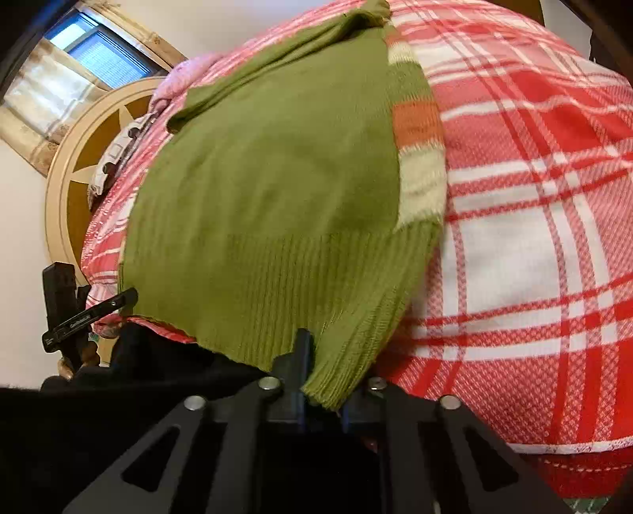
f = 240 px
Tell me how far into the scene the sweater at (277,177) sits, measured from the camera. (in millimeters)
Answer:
142 mm
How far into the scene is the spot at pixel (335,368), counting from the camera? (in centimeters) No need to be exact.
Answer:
8 cm
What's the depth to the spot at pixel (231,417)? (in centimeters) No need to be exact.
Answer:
6 cm
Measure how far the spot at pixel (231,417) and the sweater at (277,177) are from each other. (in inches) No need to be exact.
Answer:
5 in
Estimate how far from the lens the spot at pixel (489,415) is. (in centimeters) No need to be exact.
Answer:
7 cm
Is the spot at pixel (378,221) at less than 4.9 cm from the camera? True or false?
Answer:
false
